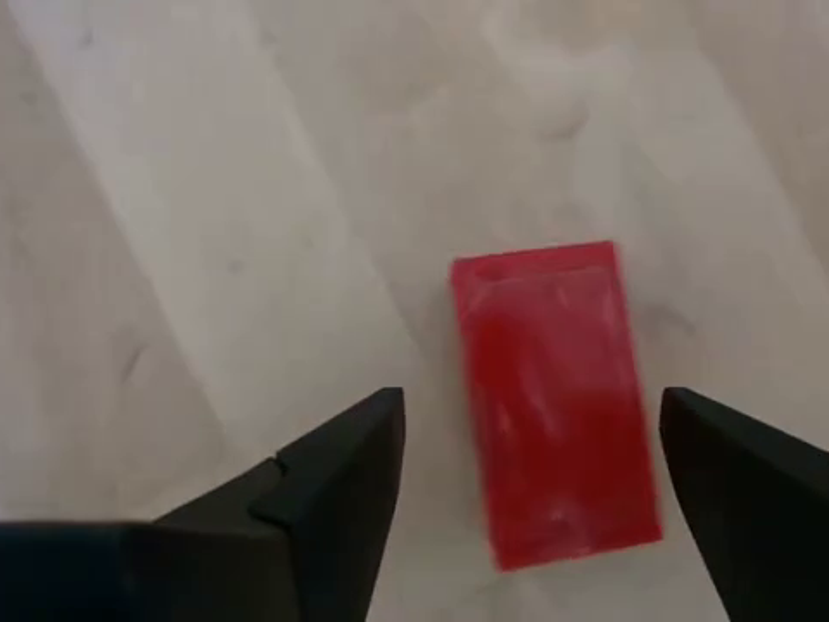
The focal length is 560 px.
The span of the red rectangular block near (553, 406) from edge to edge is 3.4cm.
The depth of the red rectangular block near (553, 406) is 11.0cm.
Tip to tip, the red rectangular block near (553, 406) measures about 6.1cm.
